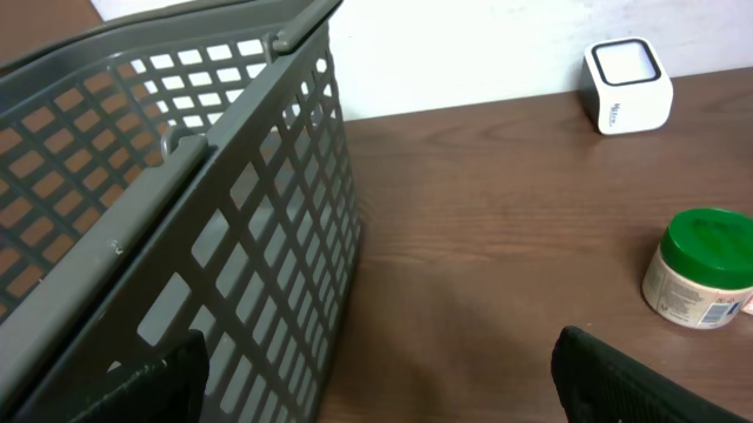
Is the basket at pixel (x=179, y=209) found on the right side of the jaws from the camera's view? (yes/no)
Answer:
No
How far does the hand need to go straight ahead to be even with the jar at pixel (x=699, y=275)? Use inches.
Answer:
About 6.4 inches
how far sideways is the jar at pixel (x=699, y=275) from the tool tip
Use inches.
Answer:
Right 9.4 inches
If the hand keeps moving straight where it points, how far until the fingertips are level with the basket? Use inches.
Answer:
About 1.6 inches
